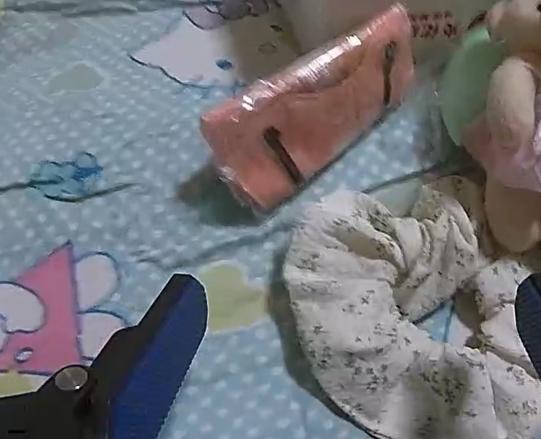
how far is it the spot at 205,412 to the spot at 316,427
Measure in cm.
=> Roughly 3.3 centimetres
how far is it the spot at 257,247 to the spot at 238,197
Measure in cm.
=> Roughly 1.8 centimetres
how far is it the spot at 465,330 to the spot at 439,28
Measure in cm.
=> Roughly 12.9 centimetres
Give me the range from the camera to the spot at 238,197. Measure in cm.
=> Roughly 16.1 centimetres
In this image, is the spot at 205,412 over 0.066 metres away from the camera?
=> Yes
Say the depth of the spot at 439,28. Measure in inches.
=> Roughly 7.3 inches
